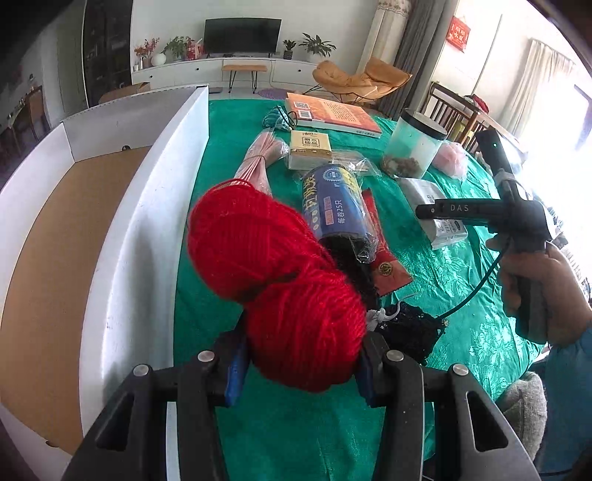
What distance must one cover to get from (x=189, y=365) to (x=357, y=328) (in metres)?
0.067

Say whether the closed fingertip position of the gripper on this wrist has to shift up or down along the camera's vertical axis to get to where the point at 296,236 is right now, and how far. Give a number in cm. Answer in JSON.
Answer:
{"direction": "up", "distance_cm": 4.2}

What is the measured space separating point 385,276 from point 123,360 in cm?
21.3

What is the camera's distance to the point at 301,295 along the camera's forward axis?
8.8 centimetres

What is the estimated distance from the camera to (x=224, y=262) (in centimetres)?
9.4

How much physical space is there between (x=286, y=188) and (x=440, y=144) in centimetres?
26.4

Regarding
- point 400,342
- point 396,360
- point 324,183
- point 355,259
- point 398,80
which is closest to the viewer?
point 396,360

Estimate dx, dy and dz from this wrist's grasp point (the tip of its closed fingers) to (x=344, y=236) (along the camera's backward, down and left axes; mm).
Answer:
(-49, -49, -36)

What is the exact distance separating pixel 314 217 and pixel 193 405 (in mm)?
175

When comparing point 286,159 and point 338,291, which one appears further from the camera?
point 286,159

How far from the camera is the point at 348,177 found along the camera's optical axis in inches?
9.05

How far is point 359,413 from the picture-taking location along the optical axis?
14.7 centimetres

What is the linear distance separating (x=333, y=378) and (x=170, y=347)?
0.131m

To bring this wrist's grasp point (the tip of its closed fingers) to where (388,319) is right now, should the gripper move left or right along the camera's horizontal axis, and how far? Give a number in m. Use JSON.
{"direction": "right", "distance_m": 0.068}

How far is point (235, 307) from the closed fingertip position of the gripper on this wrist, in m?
0.076

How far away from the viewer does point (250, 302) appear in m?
0.097

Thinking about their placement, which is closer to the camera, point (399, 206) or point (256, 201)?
point (256, 201)

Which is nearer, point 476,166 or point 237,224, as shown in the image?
point 237,224

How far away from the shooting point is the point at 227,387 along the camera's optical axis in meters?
0.064

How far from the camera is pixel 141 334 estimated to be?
3.94 inches

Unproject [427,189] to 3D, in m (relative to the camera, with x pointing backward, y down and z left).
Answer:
(-0.257, -0.085, -0.168)

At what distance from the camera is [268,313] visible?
0.286 feet

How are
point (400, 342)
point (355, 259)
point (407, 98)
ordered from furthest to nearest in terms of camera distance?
point (407, 98) → point (355, 259) → point (400, 342)

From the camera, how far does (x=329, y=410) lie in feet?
0.480

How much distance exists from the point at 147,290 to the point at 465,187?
0.616 meters

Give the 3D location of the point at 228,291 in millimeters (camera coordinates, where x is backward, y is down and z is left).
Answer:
(-100, 17, 32)

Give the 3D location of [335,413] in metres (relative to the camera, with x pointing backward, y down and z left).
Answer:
(-0.145, 0.124, -0.028)
